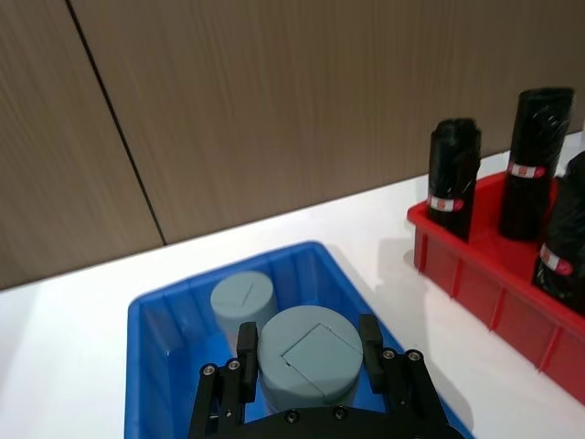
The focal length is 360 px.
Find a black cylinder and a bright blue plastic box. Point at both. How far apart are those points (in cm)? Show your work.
Black cylinder: at (543, 114), depth: about 33.0 cm
Bright blue plastic box: at (175, 336), depth: about 32.5 cm
Gap in the image plane: about 39.4 cm
Depth gap = 33.0 - 32.5 = 0.5 cm
Distance = sqrt(gap in the image plane^2 + depth gap^2) = sqrt(39.4^2 + 0.5^2) = 39.4 cm
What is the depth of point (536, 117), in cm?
33.3
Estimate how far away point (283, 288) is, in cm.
34.9
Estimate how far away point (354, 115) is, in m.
0.49
